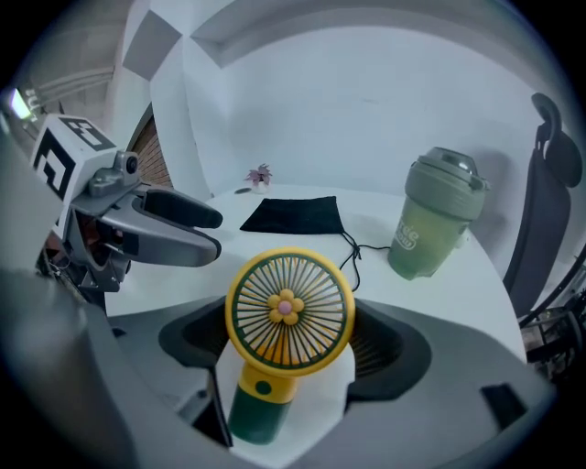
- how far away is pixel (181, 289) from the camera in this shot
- The distance from the camera to pixel (181, 289) is 6.4 in.
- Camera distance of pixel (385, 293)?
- The range from the camera to pixel (385, 293) is 5.4 in.
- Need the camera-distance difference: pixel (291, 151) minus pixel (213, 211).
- Pixel (291, 151) is more remote from the camera than pixel (213, 211) by 13.0 in.
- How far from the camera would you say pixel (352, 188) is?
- The camera sees pixel (352, 188) at a depth of 18.7 in.
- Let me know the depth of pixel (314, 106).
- The depth of pixel (314, 106) is 14.3 in.
